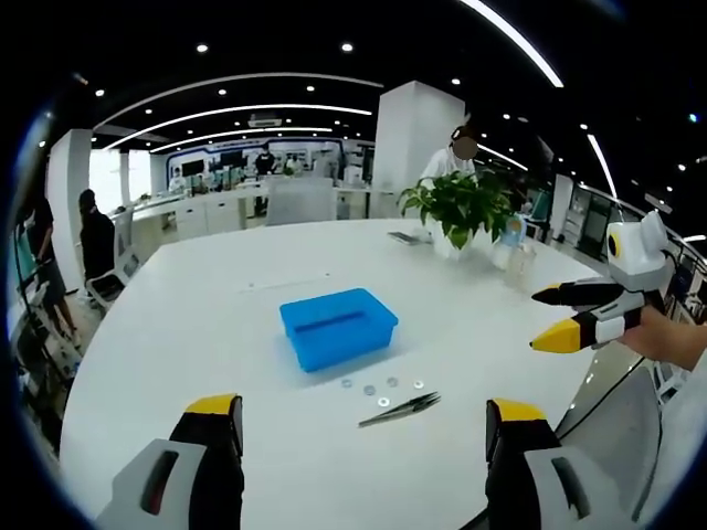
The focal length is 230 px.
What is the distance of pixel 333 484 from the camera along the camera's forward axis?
0.609 ft

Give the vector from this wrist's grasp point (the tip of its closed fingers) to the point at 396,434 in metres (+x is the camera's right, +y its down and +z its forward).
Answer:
(0.034, 0.129, 0.135)

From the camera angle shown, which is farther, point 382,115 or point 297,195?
point 382,115

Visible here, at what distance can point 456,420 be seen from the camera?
26.7 centimetres

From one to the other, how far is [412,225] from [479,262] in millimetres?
469

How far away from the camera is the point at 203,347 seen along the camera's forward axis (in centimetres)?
33.8

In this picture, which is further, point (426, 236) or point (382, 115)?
point (382, 115)

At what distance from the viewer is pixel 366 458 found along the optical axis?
219 millimetres

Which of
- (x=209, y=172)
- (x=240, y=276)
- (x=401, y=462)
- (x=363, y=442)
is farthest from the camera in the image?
(x=209, y=172)

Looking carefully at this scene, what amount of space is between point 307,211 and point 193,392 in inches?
62.46

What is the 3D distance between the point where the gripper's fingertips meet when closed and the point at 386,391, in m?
0.220

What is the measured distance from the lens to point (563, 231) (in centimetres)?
416.7

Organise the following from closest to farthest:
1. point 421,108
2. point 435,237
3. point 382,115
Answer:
point 435,237 < point 421,108 < point 382,115

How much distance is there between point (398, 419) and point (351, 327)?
199 millimetres

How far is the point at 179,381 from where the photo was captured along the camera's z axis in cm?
26.2

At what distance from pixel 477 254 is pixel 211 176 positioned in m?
5.679

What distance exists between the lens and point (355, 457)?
219 millimetres

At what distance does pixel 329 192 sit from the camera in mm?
1701

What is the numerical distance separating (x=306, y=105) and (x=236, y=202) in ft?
10.186

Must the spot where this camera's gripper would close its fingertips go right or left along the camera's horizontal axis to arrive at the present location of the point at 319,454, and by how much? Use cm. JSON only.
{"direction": "left", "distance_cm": 5.8}

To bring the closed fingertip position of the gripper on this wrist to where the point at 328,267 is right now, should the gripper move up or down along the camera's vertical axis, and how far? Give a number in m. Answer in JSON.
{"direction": "up", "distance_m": 0.110}

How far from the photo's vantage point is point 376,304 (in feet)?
1.399

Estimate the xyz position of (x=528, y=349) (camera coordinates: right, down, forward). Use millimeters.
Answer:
(342, 134, 393)

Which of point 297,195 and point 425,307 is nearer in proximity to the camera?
point 425,307

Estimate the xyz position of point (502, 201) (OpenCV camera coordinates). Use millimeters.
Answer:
(463, -287, 663)

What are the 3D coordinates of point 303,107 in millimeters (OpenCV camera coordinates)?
(-1302, -3693, 3675)

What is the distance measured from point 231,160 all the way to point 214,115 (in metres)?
1.278
